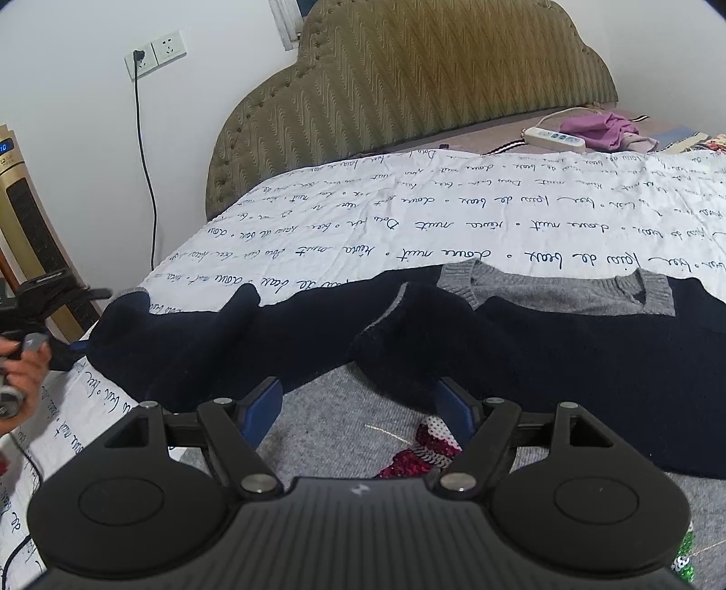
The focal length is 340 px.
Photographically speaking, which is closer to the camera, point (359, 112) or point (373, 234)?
point (373, 234)

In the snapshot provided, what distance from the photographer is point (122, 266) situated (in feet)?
2.690

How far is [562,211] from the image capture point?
341 millimetres

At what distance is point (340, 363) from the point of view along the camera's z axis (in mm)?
239

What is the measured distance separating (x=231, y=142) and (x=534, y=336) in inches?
35.19

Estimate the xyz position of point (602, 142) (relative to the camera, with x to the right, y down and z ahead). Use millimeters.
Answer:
(615, -407, 626)

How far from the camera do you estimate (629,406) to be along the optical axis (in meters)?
0.135

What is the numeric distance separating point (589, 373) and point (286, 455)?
185 millimetres

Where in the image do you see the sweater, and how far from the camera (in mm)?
(567, 345), 180 mm

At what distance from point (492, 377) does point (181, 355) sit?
22.6cm

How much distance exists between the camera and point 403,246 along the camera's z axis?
1.193ft

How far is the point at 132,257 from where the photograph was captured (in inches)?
32.60

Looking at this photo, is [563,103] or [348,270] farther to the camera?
[563,103]

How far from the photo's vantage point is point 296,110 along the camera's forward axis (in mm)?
828

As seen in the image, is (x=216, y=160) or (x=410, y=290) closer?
(x=410, y=290)

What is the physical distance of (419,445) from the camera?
6.86 inches

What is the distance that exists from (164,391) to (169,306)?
20.6 centimetres

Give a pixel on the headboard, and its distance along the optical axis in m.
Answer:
(409, 91), 0.914 m

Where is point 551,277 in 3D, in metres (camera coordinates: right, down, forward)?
(0.163, -0.021, 0.256)
